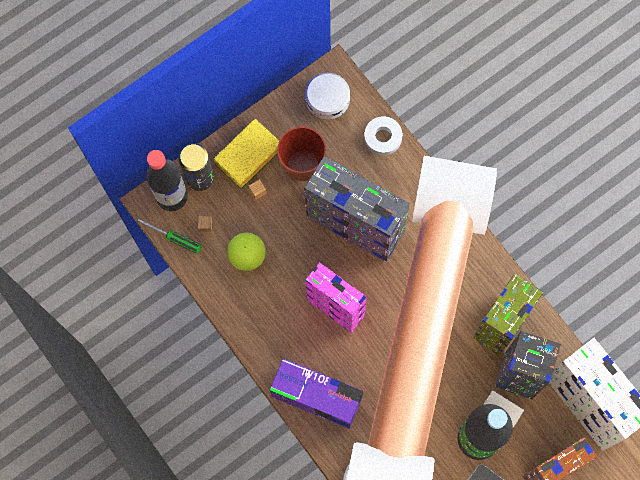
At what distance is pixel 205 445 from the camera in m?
3.18

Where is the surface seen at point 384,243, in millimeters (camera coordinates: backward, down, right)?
(-2368, 6, 114)

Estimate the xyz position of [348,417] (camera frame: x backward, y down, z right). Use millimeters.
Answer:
(-2331, 309, 50)

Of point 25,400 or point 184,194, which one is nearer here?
point 184,194

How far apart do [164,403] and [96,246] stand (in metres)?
0.43

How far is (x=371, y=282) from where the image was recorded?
2.48m

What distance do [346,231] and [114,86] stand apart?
118.8 cm

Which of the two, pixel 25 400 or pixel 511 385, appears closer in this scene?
pixel 511 385

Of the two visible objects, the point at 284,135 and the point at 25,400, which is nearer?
the point at 284,135

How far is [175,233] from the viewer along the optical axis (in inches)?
98.19

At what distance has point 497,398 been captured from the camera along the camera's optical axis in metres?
2.38

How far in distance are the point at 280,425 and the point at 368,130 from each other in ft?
3.08

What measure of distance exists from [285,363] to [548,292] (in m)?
1.10

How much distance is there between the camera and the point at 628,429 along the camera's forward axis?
7.251 ft

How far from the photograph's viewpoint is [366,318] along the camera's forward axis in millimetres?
2465

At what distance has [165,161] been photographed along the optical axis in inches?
91.35

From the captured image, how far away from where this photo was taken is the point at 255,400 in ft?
10.52
